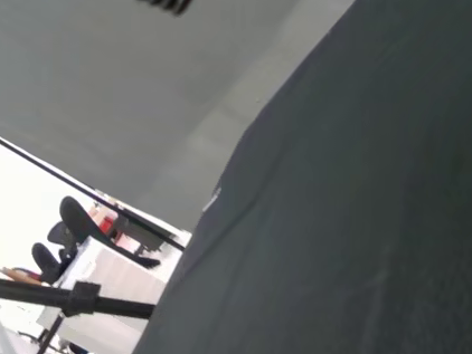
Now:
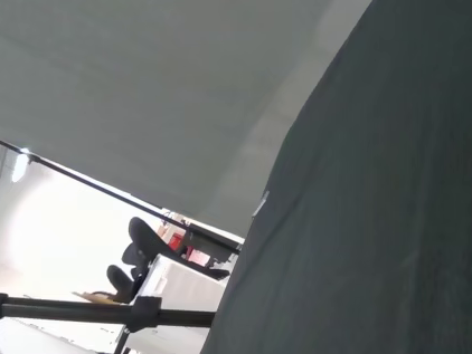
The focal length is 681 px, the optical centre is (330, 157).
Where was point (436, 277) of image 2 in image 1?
[405, 298]
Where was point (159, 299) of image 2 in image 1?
[98, 286]
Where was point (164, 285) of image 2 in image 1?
[93, 269]
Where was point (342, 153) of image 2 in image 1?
[307, 162]
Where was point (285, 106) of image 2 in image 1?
[239, 102]
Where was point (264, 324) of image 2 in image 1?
[213, 323]
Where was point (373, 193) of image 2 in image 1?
[339, 208]
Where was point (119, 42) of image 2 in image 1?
[75, 18]
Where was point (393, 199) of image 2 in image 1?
[361, 216]
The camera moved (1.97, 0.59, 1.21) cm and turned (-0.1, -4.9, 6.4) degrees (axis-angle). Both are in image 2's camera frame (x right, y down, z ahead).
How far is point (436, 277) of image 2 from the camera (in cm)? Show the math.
Same point in image 1: (405, 298)
Lens distortion: small
With the camera's turn undone = (405, 298) rotated by (0.1, 4.9, -6.4) degrees = (480, 286)
Disparity in x = 480 - 436 = 44 px
Pixels from centre = 480 - 330 = 150 px
Depth = (focal length * move right - pixels from centre * move ahead) / disparity = (681 * 1.97 - 150 * 1.21) / 44 = (1341.57 - 181.5) / 44 = 1160.07 / 44 = 26.4 cm
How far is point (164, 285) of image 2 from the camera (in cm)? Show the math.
Same point in image 1: (93, 269)
Lens distortion: small
With the camera's turn undone = (93, 269) rotated by (0.1, 4.9, -6.4) degrees = (170, 287)
Disparity in x = 170 - 164 = 6 px, too small to triangulate
Depth ~ 259.1 cm
